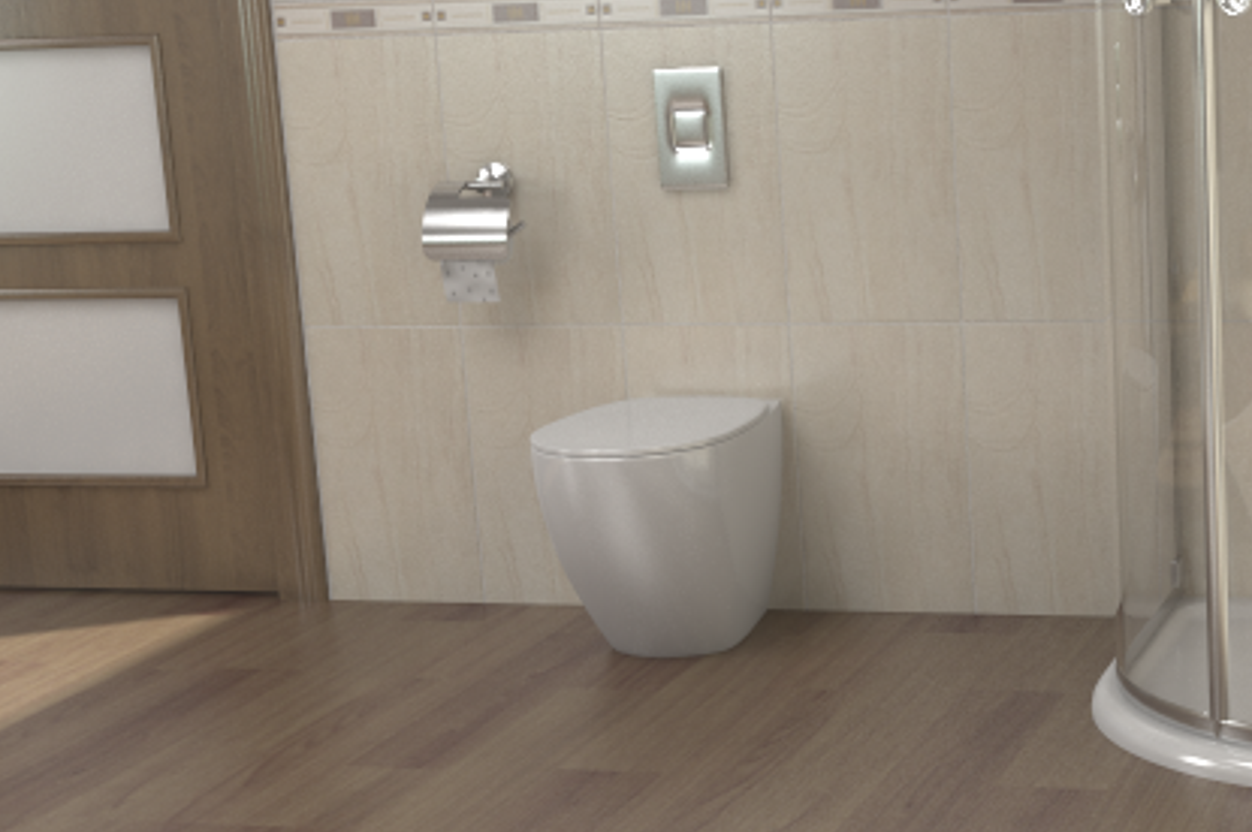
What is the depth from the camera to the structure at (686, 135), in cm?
449.3
